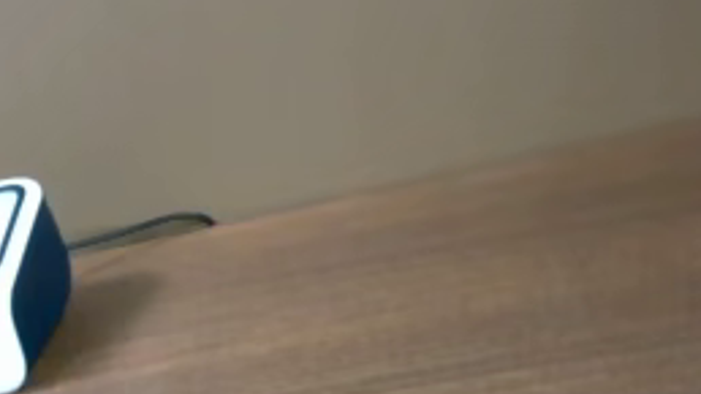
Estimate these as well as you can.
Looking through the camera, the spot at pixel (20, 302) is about 50.0 cm away.
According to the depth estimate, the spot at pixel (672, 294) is 44.6 cm from the camera.
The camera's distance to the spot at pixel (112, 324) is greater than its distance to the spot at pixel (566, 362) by 13.6 cm.
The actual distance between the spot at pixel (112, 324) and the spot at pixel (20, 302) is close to 6.7 cm.
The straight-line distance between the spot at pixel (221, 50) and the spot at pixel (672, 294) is 33.0 cm.
